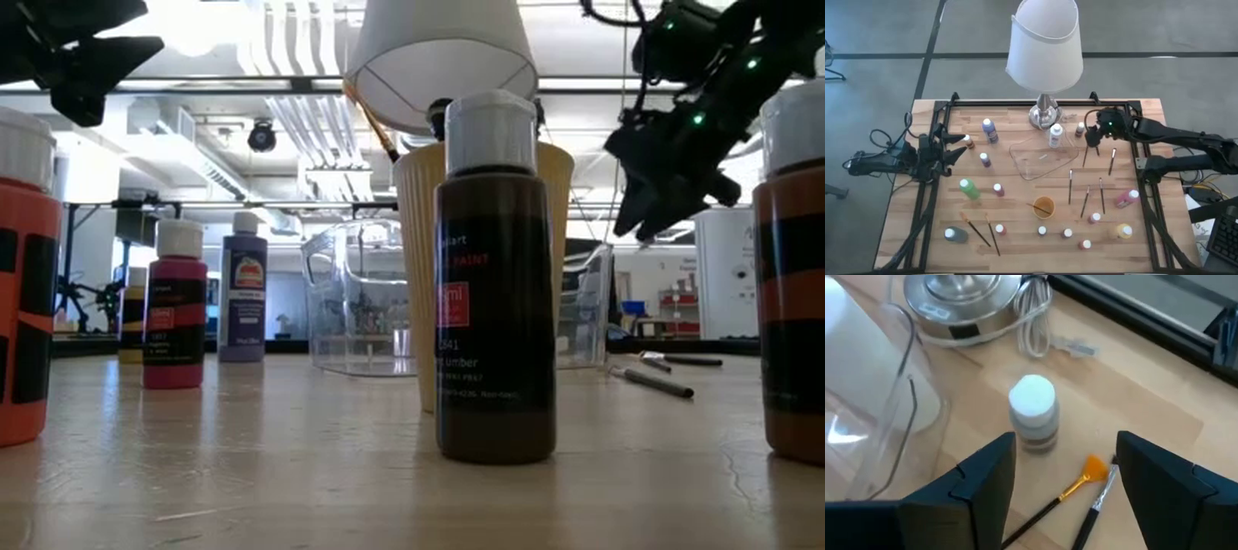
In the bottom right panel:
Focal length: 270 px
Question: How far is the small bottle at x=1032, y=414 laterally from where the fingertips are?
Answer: 18 millimetres to the left

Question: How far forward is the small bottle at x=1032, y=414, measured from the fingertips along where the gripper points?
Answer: 44 millimetres

